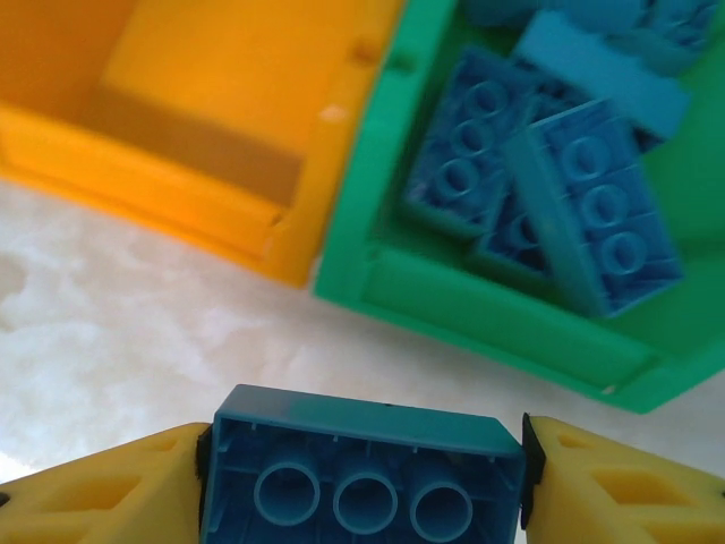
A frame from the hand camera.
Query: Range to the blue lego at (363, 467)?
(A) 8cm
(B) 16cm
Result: A
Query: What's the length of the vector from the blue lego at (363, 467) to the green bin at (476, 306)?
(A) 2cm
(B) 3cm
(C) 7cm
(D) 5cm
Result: C
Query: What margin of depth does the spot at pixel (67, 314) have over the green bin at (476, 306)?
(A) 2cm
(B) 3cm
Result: B
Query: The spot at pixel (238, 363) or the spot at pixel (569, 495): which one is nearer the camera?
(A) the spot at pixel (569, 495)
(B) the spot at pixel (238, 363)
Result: A
